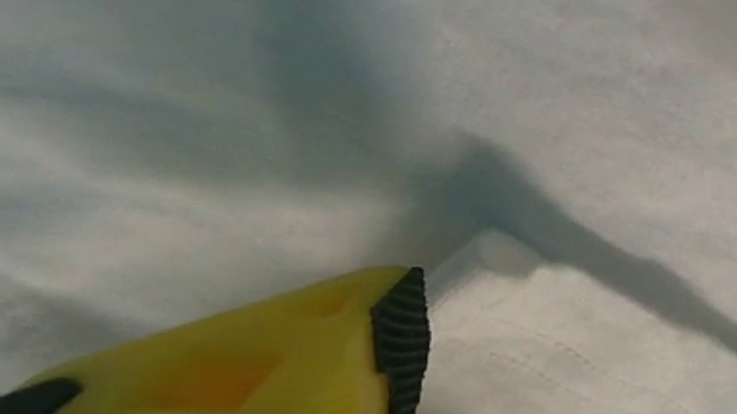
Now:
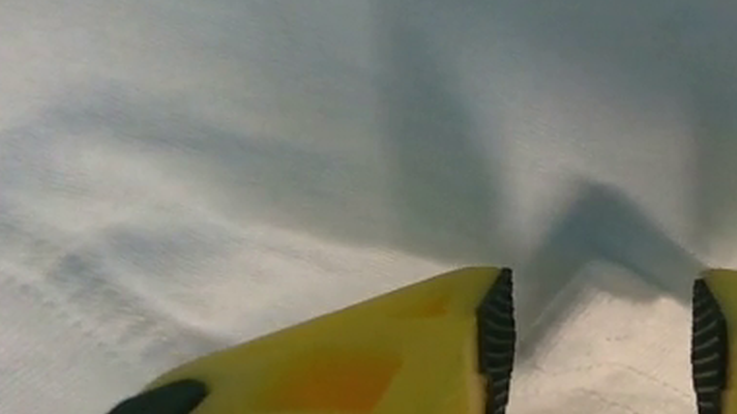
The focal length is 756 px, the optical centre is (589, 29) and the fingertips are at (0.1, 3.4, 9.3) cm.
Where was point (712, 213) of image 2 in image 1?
[613, 184]
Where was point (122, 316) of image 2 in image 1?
out of view
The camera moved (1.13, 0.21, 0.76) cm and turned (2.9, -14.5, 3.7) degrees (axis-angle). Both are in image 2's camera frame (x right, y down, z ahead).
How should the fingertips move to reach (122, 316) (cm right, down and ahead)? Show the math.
In image 1: out of view, so can't triangulate
Depth by eye ≈ 10.5 cm
Right of the camera = (x - centre x) · depth / focal length = (122 - 589) · 10.5 / 756 = -6.5 cm
Down from the camera = (y - centre y) · depth / focal length = (316 - 29) · 10.5 / 756 = 4.0 cm
From the fingertips = (right, down, depth) - fingertips = (-6.5, 4.0, 10.5) - (0.1, 3.4, 9.3) = (-6.6, 0.6, 1.2) cm
Would the fingertips close on that exact spot? no
